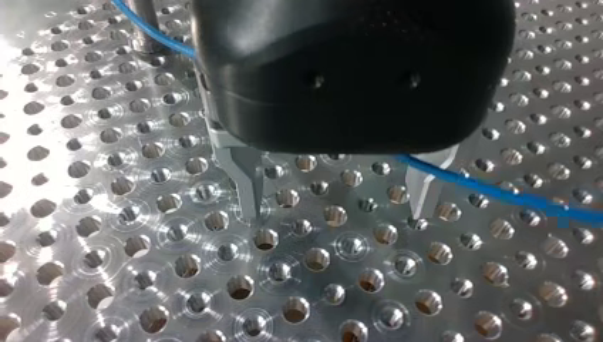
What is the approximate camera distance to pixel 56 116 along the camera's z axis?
0.622ft

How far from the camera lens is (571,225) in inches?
6.66

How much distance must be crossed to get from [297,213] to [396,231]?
0.038 metres

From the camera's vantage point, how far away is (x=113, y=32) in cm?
22.7

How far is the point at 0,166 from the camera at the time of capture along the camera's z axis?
17.2 centimetres

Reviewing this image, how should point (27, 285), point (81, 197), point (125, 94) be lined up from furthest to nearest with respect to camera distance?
point (125, 94) > point (81, 197) > point (27, 285)

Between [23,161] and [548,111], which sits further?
[548,111]

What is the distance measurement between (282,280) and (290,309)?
11 millimetres

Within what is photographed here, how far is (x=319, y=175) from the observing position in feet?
0.582

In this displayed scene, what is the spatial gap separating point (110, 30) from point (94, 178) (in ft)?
0.325

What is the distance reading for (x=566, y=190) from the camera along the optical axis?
0.590ft

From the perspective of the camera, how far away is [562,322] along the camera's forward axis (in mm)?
145

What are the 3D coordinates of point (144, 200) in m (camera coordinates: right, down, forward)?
(-0.062, 0.006, 0.166)

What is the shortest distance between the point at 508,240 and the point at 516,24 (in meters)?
0.152

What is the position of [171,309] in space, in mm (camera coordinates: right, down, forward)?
(-44, 41, 141)

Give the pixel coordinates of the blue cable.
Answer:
[498, 193]

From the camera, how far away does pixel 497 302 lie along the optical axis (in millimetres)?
149

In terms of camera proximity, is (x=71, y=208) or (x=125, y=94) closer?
(x=71, y=208)
